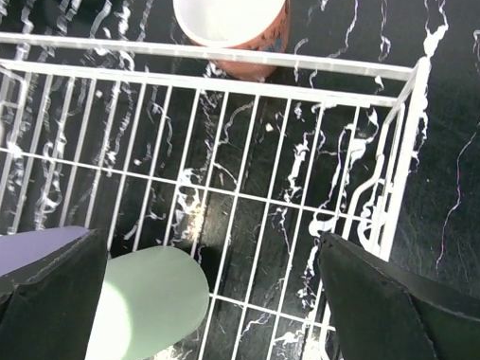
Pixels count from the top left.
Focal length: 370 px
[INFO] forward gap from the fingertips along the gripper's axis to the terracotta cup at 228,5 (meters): 0.212
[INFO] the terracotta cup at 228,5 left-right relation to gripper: right
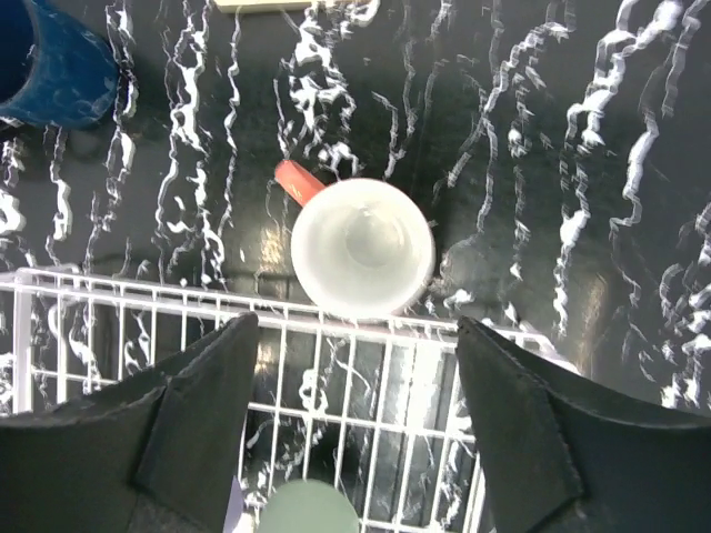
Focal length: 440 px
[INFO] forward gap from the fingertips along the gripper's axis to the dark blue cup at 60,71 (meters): 0.213
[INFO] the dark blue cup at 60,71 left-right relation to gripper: left
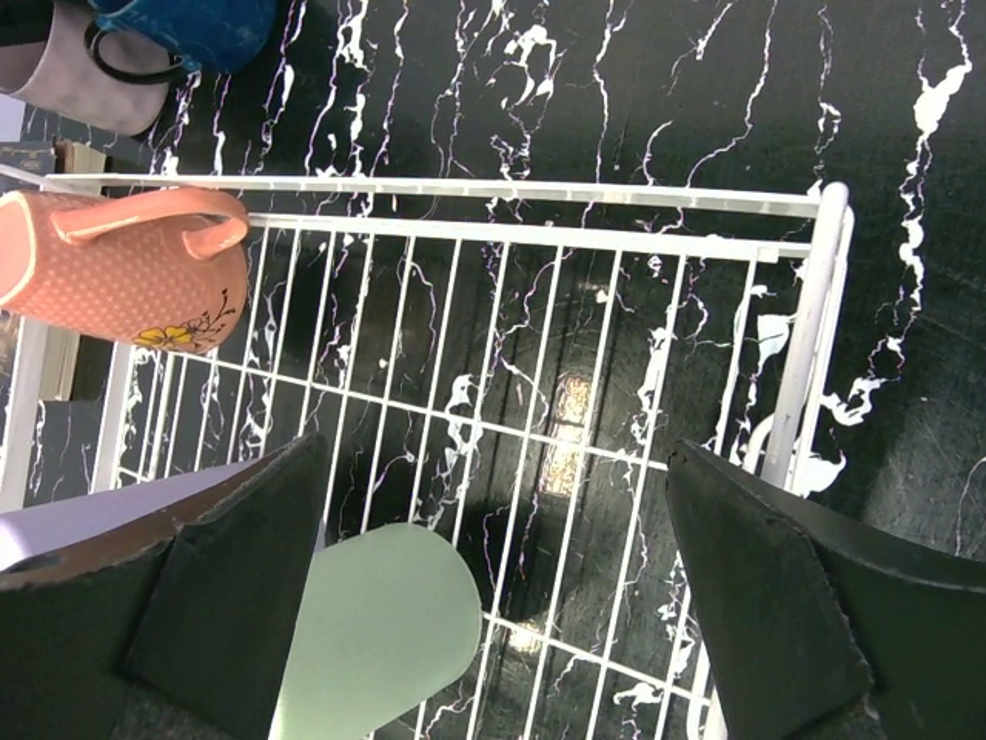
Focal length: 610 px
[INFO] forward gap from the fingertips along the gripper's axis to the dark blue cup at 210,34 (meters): 0.335
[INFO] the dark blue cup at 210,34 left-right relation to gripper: left
